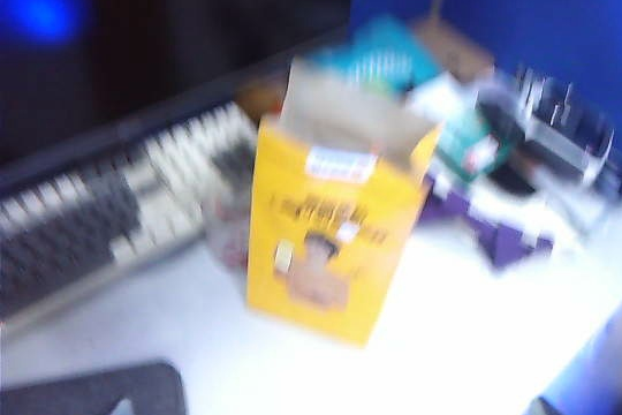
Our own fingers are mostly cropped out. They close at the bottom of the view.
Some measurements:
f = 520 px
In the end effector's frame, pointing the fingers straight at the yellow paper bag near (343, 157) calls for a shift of 22 mm left and 100 mm down.
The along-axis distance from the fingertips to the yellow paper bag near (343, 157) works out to 320 mm.
